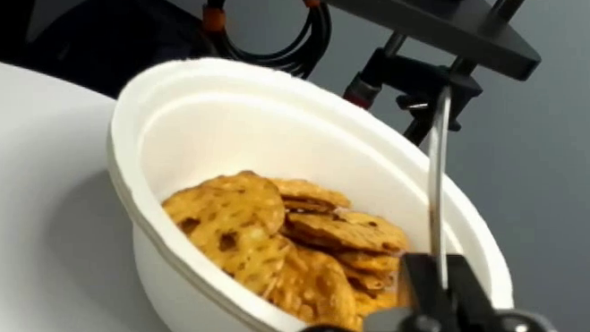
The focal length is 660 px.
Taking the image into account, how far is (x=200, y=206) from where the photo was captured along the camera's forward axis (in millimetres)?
242

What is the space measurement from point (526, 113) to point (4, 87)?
4.318 ft

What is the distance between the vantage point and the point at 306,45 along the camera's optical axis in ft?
2.547

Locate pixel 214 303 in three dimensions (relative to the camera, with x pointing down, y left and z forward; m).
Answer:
(0.039, 0.023, 0.183)

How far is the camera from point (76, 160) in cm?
27.6

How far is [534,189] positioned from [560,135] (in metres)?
0.139

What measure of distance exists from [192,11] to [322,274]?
1.243 meters

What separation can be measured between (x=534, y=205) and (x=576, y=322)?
1.165 ft

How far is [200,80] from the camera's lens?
0.258m

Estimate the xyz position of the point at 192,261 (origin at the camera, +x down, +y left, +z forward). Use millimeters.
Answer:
(26, 28, 177)

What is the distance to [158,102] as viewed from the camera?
23.8 cm

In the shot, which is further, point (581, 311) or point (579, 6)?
point (581, 311)

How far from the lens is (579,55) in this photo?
53.52 inches

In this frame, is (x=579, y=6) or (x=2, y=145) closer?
(x=2, y=145)

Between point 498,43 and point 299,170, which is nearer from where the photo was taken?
point 299,170

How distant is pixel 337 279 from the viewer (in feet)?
0.749

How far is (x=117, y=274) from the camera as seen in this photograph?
0.238 meters
